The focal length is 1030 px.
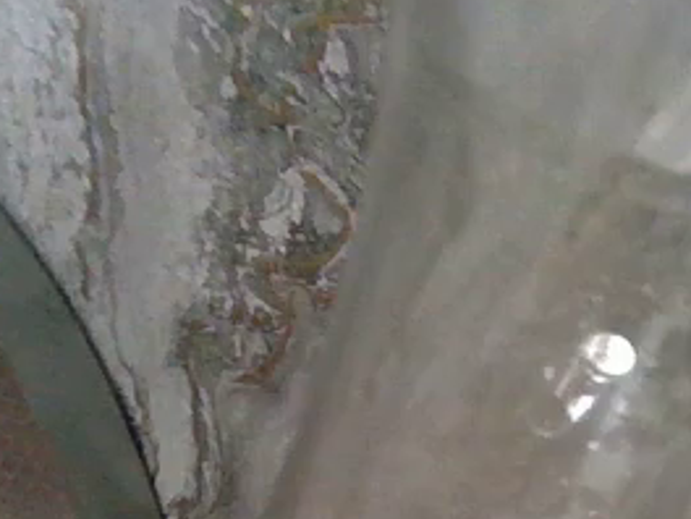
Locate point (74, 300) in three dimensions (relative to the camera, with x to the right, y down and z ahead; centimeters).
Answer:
(-4.9, 0.8, 18.5)

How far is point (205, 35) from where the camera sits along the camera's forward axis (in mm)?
155

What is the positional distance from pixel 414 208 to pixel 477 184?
1.0 cm

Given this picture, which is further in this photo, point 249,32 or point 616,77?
point 249,32

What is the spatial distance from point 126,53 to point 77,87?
0.014 meters

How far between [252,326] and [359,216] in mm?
28

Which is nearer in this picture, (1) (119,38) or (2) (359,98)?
(2) (359,98)

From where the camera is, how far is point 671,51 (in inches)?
4.44

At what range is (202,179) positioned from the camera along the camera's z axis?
0.525 ft

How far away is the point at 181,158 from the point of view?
0.532ft

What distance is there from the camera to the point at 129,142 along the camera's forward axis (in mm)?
169

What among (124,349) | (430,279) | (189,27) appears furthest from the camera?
(124,349)

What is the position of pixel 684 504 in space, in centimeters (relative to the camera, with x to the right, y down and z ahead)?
(3.8, 2.7, 11.2)

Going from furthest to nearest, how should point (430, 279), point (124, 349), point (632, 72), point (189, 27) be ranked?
point (124, 349)
point (189, 27)
point (430, 279)
point (632, 72)

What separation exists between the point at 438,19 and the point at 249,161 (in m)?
0.038

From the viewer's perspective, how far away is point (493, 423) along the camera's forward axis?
0.123 m

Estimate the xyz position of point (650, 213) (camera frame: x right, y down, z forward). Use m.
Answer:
(0.034, -0.005, 0.116)

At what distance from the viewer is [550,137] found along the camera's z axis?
123 mm

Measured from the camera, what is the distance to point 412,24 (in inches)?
5.22

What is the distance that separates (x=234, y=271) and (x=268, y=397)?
0.066 feet

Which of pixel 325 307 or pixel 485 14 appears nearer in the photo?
pixel 485 14

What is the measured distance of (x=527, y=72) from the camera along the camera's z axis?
0.124m
